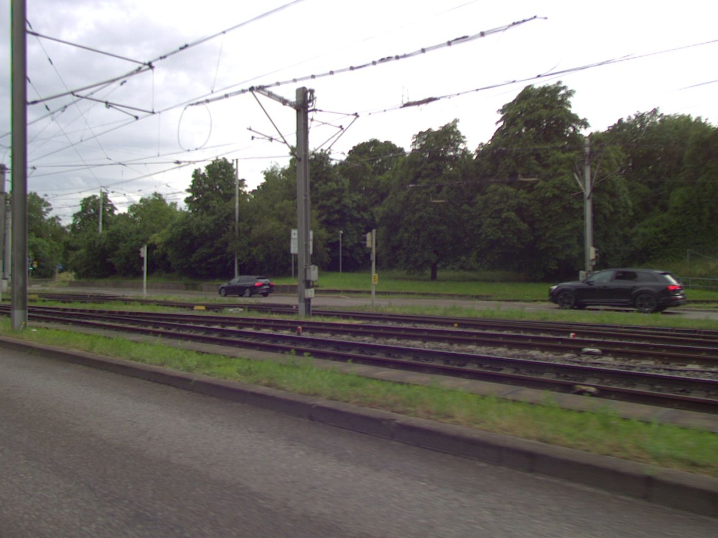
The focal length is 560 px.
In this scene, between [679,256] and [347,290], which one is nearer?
[347,290]

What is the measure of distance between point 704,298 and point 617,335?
9725 millimetres

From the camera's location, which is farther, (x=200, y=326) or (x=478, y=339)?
(x=200, y=326)

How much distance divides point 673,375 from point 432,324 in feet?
28.2

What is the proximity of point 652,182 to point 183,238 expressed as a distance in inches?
1631

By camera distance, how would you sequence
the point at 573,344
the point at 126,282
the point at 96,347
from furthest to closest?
the point at 126,282, the point at 573,344, the point at 96,347

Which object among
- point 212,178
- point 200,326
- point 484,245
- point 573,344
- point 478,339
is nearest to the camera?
point 573,344

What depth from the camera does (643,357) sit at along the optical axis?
10.0 meters

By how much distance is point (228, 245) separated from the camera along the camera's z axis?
47672mm

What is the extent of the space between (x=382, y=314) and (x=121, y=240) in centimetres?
4257

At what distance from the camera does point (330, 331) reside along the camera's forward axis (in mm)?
13956

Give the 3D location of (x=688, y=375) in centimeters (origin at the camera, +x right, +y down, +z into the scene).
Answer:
(495, 155, 869)

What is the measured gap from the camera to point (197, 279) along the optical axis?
51034mm

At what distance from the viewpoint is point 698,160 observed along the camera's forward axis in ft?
149

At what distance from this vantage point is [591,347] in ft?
34.5

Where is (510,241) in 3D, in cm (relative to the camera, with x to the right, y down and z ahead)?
(1042, -183, 3902)

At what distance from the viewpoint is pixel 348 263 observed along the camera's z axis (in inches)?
2193

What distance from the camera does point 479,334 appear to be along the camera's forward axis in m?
13.3

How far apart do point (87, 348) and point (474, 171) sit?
36558 millimetres

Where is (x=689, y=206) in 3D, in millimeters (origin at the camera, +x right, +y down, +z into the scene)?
(25979, -4825, 45237)

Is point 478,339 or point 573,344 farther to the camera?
point 478,339

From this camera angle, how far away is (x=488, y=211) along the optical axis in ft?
131

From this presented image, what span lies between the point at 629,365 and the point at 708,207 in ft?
139
